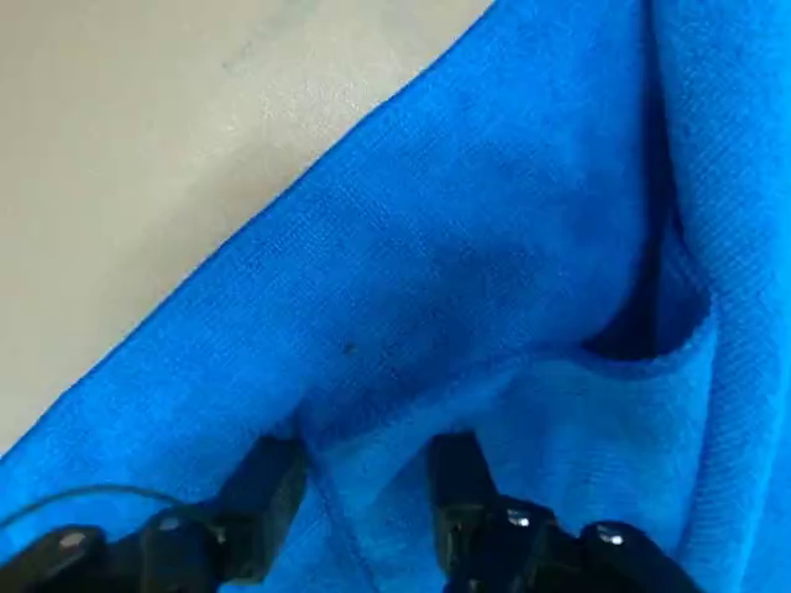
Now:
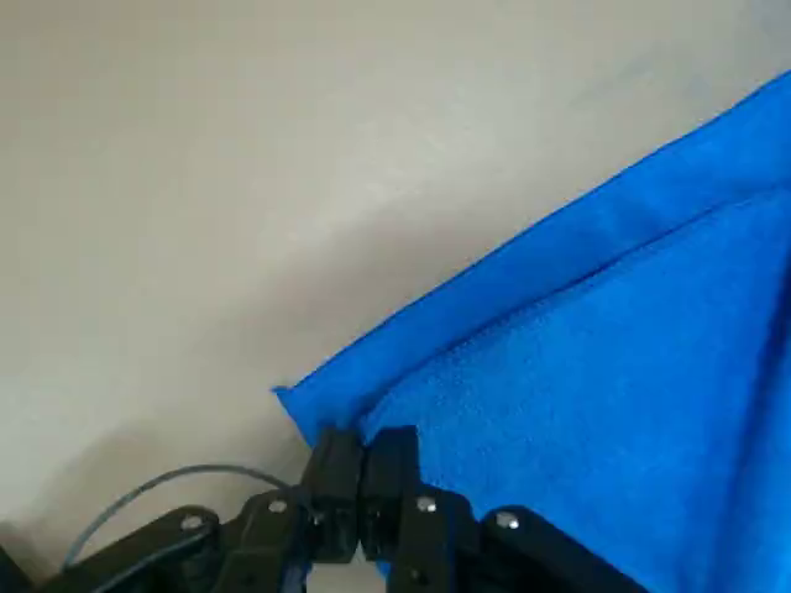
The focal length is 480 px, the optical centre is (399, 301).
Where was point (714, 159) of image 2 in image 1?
[442, 120]
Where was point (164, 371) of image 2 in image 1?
out of view
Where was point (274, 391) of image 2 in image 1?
out of view
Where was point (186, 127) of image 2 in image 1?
out of view
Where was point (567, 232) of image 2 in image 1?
[264, 252]
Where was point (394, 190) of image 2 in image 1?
[2, 230]
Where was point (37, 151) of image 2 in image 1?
out of view
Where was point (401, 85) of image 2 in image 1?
out of view
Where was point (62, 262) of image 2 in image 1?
out of view
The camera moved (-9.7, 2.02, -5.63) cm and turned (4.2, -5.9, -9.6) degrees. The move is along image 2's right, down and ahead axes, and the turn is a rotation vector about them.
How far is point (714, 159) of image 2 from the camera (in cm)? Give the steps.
Match in image 1: (442, 120)
Lens distortion: small
Corrected for the turn = (442, 120) rotated by (-4.2, 5.9, 9.6) degrees = (517, 170)
Parallax in x = 517 - 714 = -197 px
Pixels from centre = 517 - 399 = 118 px
Depth = (focal length × move right - pixels from centre × move ahead) / parallax = (480 × (-9.7) - 118 × (-5.63)) / (-197) = (-4656 - (-664.34)) / (-197) = -3991.66 / (-197) = 20.3 cm
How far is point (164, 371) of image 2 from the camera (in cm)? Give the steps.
Match in image 1: out of view, so can't triangulate
Depth by eye ≈ 22.9 cm
